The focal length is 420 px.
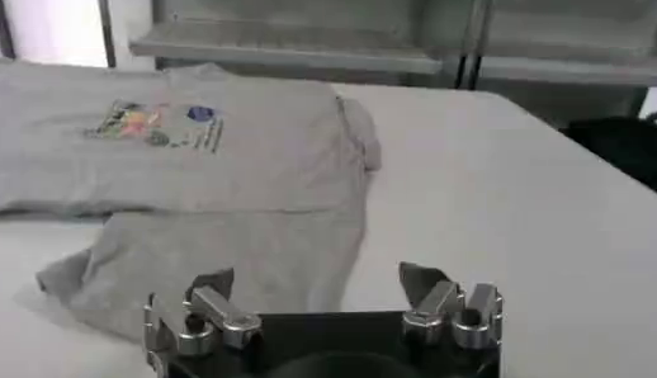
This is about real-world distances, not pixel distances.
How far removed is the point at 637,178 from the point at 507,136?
40.72 inches

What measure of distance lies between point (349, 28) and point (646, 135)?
1044 millimetres

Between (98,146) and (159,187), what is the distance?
0.12 metres

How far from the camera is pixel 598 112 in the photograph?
1739 mm

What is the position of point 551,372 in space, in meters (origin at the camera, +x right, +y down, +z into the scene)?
(0.122, 0.101, 0.236)

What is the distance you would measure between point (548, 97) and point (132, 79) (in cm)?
157.8

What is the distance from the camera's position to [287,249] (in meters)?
0.30

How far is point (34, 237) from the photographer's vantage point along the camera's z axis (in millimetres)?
291

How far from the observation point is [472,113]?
2.095ft

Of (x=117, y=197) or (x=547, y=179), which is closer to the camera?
(x=117, y=197)

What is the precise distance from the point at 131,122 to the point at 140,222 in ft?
0.73

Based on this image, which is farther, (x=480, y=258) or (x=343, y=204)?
(x=343, y=204)

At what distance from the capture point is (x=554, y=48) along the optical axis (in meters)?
1.57

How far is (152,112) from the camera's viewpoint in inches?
20.56

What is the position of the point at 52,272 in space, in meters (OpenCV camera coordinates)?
(-0.172, 0.052, 0.252)

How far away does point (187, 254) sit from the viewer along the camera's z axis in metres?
0.29

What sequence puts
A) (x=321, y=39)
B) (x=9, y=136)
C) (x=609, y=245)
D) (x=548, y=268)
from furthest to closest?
(x=321, y=39), (x=9, y=136), (x=609, y=245), (x=548, y=268)

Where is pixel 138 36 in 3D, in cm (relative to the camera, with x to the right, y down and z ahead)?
(-55.5, -44.6, 119.5)

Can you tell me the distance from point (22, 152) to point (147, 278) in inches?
9.67

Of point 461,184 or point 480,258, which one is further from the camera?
point 461,184

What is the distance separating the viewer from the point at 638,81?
1362mm

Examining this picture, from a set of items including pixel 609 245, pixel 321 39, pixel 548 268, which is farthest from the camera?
pixel 321 39

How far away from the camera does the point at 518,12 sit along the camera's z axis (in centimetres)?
156.3
